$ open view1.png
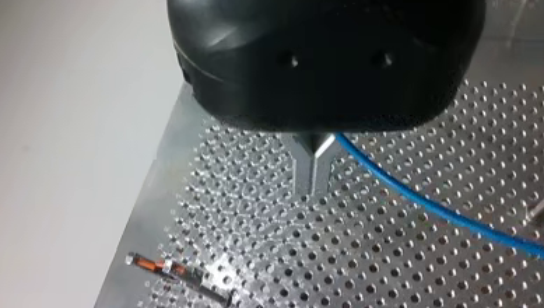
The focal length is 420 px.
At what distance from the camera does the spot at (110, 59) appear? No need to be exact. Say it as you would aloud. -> Sixty-four centimetres
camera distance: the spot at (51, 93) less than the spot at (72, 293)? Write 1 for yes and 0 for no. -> 0
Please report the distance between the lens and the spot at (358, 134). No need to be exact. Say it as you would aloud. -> Forty-eight centimetres
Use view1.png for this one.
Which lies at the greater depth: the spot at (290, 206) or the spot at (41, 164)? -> The spot at (41, 164)
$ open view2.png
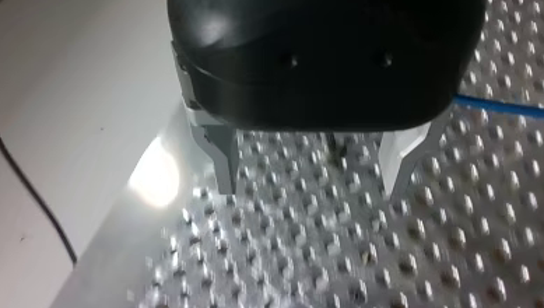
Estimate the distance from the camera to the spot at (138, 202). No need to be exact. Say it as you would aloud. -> Twenty-eight centimetres
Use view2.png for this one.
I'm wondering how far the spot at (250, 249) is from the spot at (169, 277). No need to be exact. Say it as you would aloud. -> Five centimetres
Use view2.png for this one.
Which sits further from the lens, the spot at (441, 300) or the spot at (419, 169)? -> The spot at (419, 169)
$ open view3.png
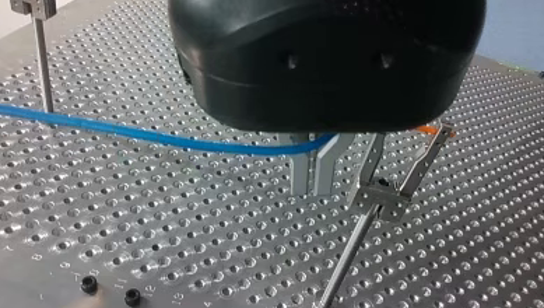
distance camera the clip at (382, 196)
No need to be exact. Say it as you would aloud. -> Twenty-three centimetres
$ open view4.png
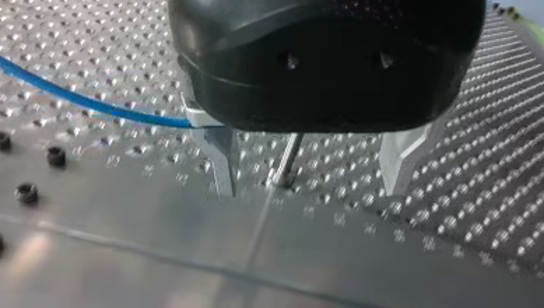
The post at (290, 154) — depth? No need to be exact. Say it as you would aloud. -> Twenty-six centimetres
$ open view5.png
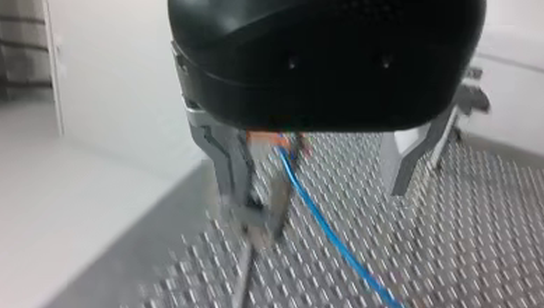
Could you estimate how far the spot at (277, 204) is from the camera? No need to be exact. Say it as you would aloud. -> Twenty-one centimetres
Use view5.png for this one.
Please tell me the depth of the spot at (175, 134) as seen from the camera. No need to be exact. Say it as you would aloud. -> One hundred forty-nine centimetres
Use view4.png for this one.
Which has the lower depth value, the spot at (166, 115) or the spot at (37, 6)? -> The spot at (166, 115)
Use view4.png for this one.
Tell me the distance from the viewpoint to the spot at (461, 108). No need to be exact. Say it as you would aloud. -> Forty-three centimetres
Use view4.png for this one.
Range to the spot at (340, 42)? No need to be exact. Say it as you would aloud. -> Eight centimetres
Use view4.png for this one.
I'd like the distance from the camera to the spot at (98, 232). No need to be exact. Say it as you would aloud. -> Twenty-one centimetres
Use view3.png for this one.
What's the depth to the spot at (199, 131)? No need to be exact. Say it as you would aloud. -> Forty-five centimetres
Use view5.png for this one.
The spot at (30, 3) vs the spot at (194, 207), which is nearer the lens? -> The spot at (194, 207)
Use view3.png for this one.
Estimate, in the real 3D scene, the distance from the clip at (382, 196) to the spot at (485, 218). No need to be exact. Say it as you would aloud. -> Twenty-five centimetres
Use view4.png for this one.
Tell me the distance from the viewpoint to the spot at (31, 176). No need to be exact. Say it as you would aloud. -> Twenty-three centimetres
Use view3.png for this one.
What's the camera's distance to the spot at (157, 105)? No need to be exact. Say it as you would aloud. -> Forty-seven centimetres
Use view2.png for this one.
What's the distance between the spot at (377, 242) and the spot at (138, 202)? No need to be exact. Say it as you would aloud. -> Sixteen centimetres
